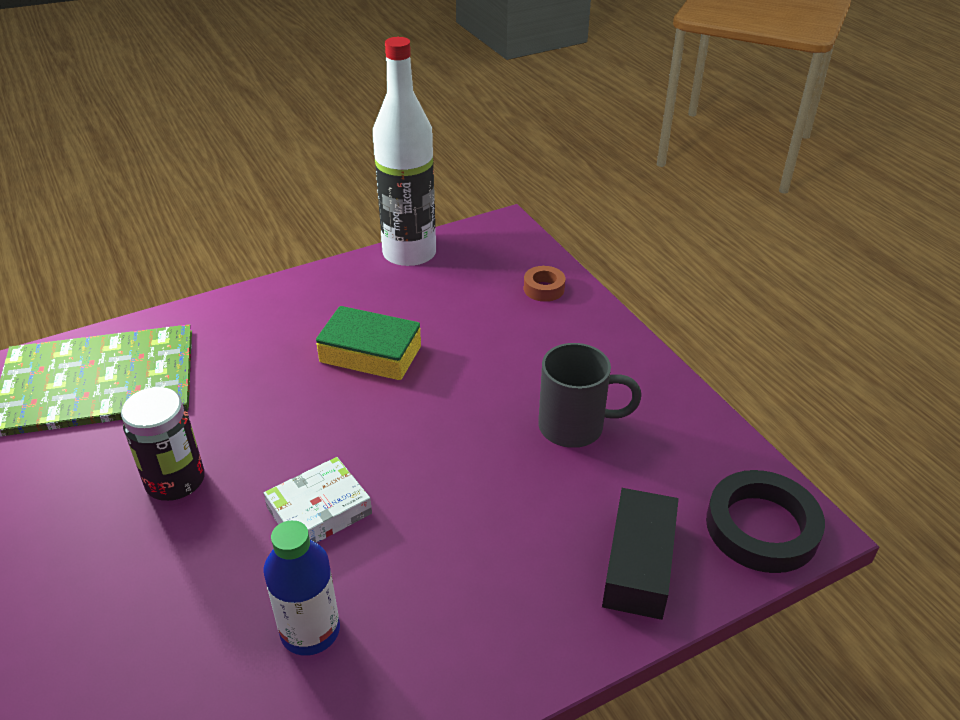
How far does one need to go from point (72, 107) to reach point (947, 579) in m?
2.990

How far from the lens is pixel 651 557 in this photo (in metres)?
0.848

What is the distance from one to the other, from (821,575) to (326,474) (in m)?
0.500

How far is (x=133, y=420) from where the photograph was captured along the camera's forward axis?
87.9 centimetres

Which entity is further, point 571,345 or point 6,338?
point 6,338

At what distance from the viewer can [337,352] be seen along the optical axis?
108.9 centimetres

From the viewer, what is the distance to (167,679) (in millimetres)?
797

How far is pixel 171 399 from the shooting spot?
0.901 meters

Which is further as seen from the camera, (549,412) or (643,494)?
(549,412)

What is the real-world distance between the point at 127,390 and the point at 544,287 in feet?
1.734

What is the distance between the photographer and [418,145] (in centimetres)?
115.2

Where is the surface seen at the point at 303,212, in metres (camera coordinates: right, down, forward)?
(-0.512, -0.428, 2.651)

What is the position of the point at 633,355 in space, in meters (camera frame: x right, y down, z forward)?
(0.189, -0.006, 1.124)

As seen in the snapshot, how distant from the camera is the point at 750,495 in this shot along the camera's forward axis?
3.116 ft

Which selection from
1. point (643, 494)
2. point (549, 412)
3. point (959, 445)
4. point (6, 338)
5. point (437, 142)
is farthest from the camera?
point (437, 142)

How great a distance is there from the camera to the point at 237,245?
2.522 m

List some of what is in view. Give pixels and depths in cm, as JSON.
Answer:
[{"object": "mug", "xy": [578, 405], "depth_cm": 96.4}, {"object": "sponge", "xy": [369, 342], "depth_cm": 108.3}]

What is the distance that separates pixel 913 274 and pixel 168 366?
2044mm
